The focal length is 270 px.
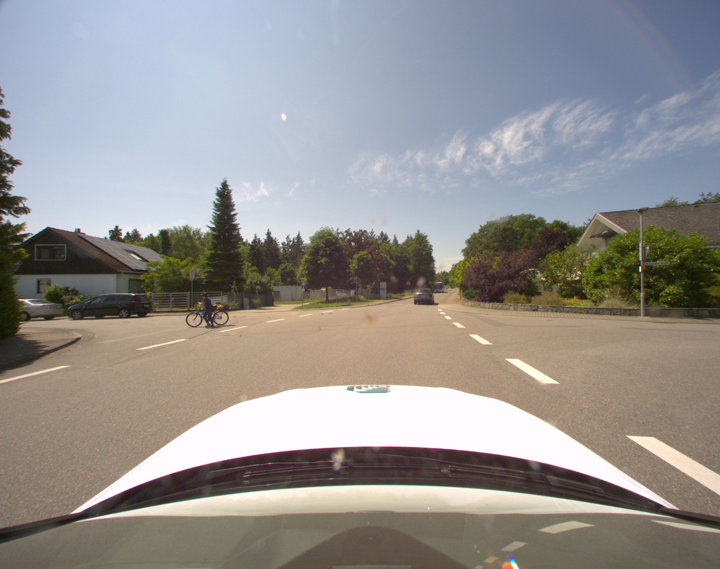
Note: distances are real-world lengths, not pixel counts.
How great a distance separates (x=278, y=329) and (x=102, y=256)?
24.8 meters

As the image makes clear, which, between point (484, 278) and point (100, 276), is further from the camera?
point (100, 276)

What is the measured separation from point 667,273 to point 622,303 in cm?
366

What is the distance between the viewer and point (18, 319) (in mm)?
8942

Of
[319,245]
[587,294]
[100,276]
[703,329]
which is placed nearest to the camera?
[703,329]

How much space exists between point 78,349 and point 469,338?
11.4m

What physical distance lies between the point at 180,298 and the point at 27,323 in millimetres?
18029

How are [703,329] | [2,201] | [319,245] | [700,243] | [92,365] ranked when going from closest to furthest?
1. [92,365]
2. [2,201]
3. [703,329]
4. [700,243]
5. [319,245]

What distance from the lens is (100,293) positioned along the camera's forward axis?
2345cm

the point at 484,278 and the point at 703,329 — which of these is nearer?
the point at 703,329

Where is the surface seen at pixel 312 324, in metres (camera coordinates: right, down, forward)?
(-2.30, 1.79, 11.85)

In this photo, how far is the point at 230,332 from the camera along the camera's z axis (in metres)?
10.2

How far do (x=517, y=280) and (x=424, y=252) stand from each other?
60440mm

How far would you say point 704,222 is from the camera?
17.8 meters

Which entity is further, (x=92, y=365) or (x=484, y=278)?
(x=484, y=278)

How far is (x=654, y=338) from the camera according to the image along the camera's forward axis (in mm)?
7343

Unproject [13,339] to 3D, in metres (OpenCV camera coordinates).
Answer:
(-11.68, 1.87, 8.96)

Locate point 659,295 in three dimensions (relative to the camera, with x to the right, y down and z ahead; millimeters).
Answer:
(15068, 646, 13789)

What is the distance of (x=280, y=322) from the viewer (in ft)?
42.4

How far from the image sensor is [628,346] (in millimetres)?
6520

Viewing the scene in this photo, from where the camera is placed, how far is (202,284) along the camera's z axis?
27.6 meters

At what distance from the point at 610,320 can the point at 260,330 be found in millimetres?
14897

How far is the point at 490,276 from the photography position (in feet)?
70.4
